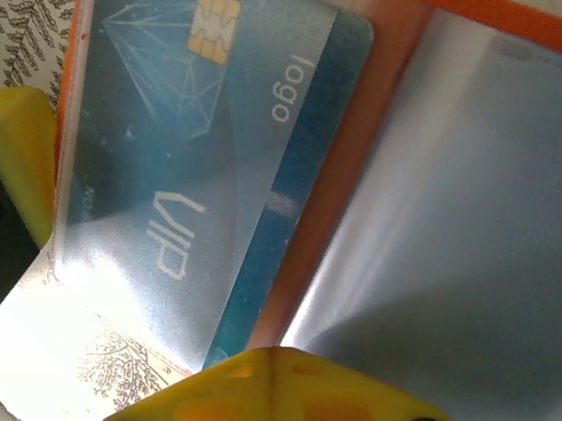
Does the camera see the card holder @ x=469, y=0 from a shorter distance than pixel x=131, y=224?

Yes

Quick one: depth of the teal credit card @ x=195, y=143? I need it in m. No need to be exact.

The camera is 0.09 m from the teal credit card @ x=195, y=143.

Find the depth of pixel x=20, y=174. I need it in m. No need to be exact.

Maybe 0.10 m.

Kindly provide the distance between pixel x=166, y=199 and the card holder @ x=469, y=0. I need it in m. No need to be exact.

Roughly 0.07 m in a straight line.

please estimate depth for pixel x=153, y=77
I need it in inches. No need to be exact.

Close to 3 in.

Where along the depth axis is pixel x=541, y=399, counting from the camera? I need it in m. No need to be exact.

Somewhere near 0.08 m.

